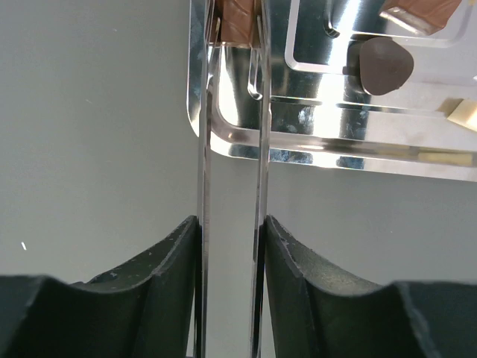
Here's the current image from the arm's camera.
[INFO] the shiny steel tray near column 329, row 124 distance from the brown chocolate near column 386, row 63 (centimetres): 5.2
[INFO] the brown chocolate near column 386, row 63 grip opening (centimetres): 3.1
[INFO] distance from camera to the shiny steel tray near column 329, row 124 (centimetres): 20.9
